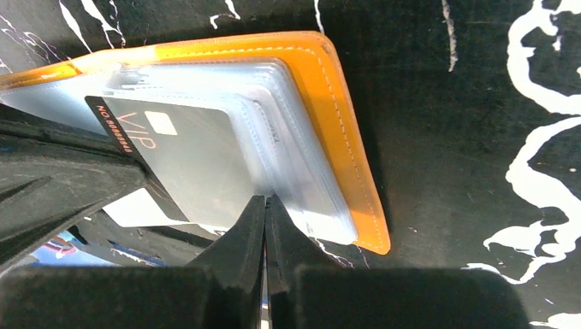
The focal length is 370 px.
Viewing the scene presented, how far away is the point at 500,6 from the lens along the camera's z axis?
0.074 m

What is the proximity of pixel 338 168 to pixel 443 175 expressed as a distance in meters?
0.032

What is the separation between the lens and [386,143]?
4.50 inches

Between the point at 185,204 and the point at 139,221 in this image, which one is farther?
the point at 139,221

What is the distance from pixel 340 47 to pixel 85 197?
0.374ft

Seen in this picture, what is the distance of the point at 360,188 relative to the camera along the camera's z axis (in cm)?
12.2

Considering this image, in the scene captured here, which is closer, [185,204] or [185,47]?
[185,47]

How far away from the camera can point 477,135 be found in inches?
3.94

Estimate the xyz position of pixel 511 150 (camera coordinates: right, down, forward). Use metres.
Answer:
(0.058, -0.004, 0.100)

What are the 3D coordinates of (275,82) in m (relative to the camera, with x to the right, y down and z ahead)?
(-0.004, -0.020, 0.092)

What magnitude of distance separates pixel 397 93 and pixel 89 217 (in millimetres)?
317

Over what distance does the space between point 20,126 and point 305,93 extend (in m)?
0.102

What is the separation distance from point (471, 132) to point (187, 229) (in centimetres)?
19.7

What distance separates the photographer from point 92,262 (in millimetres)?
465

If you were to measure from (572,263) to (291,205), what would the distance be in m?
0.095

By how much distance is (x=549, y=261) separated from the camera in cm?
13.0

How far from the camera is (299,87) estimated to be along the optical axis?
0.096 metres

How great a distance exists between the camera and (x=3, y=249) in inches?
5.29

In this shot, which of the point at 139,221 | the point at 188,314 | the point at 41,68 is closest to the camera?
the point at 188,314

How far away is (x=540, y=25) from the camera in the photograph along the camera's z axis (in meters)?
0.074

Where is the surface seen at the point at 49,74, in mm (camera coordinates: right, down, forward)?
(-89, -33, 130)

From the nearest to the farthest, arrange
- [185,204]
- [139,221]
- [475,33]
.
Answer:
[475,33] → [185,204] → [139,221]

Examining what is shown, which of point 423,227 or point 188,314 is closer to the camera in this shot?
point 188,314
